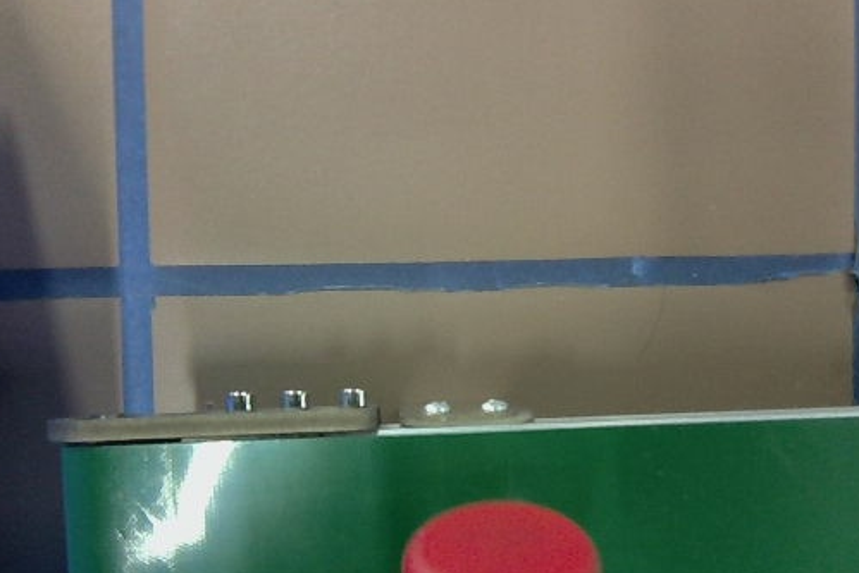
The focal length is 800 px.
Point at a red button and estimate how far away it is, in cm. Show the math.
Location: (493, 563)
Edges: (403, 563), (599, 563)
Size in the image = 599 - 403 = 196 px
Actual size: about 4.3 cm
Depth = focal length * actual size / size in the image = 800 * 4.3 / 196 = 17.6 cm
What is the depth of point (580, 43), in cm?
26.3
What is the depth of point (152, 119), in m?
0.259
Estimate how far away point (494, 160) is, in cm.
26.3
